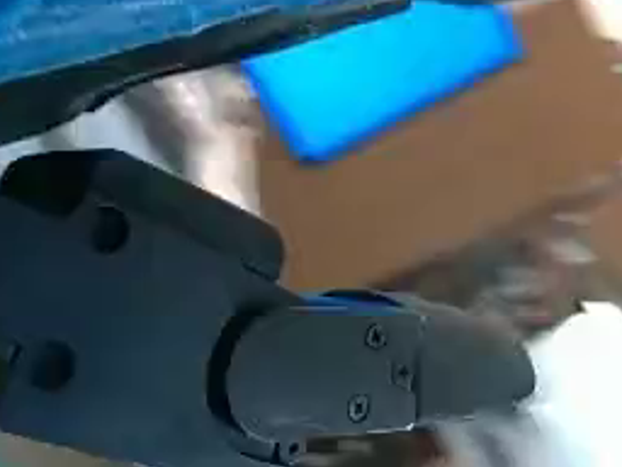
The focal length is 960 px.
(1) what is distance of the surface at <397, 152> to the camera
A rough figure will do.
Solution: Roughly 3.47 m.
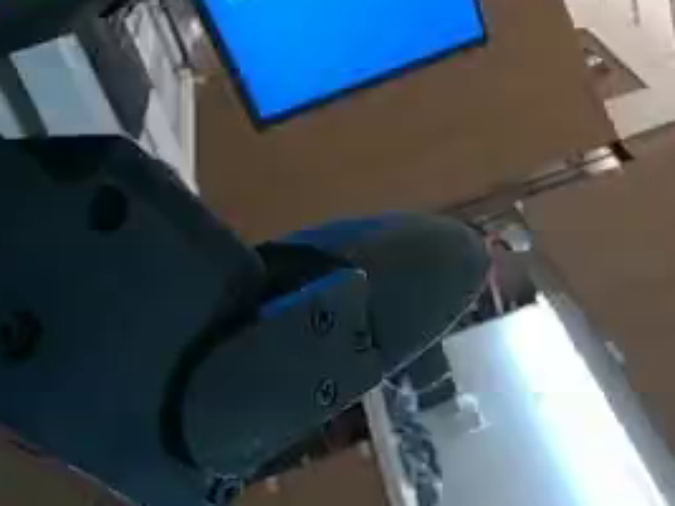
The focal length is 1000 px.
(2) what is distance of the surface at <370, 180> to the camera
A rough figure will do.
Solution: Roughly 3.26 m.
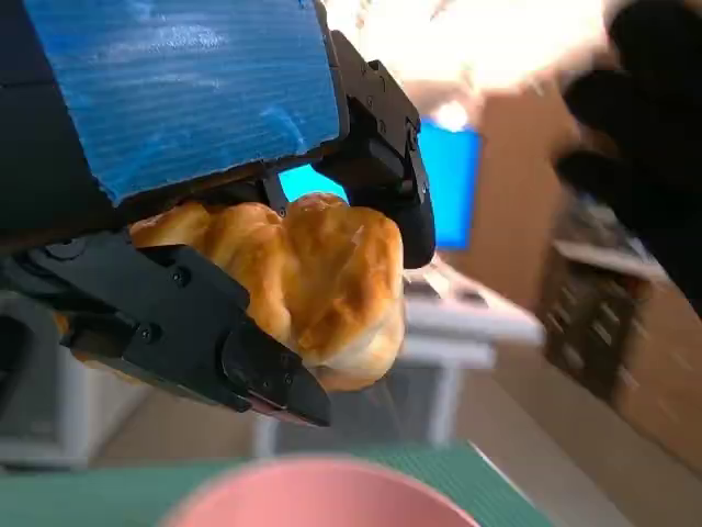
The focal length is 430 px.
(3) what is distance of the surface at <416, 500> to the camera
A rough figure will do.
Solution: Roughly 0.28 m.
